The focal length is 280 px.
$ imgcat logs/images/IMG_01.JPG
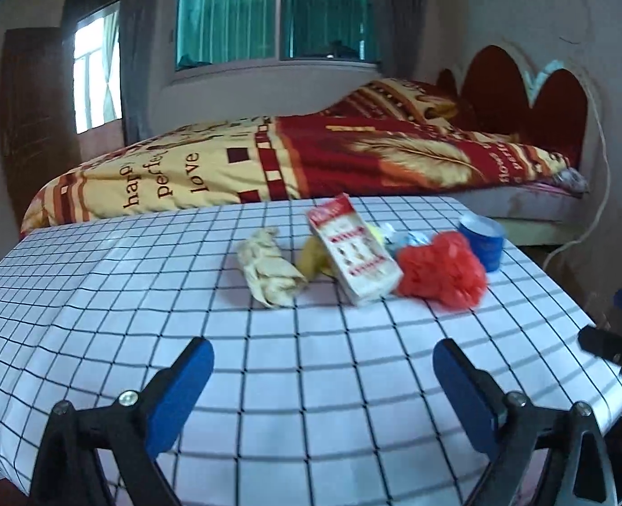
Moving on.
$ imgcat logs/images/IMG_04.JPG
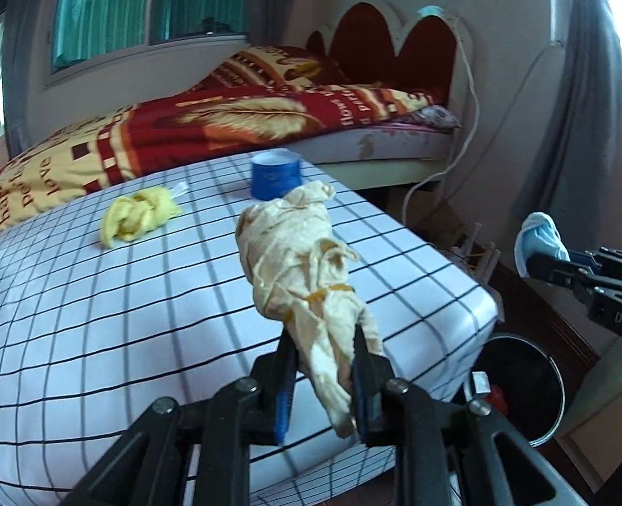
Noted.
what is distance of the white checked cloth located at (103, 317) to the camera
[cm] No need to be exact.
20 cm.

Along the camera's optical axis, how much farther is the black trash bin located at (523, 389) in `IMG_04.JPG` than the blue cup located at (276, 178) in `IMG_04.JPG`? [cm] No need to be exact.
6 cm.

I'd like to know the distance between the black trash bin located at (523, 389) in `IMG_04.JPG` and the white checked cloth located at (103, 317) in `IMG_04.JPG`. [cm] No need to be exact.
71 cm.

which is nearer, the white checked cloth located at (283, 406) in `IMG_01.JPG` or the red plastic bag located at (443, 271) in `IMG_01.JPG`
The white checked cloth.

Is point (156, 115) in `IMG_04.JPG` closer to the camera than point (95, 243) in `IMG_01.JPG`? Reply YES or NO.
NO.

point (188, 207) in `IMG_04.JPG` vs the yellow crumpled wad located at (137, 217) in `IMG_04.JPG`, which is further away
Point (188, 207) in `IMG_04.JPG`.

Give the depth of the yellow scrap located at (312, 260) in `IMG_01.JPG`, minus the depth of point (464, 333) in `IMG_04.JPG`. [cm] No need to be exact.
10 cm.

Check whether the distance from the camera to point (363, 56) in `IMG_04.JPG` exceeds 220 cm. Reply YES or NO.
NO.

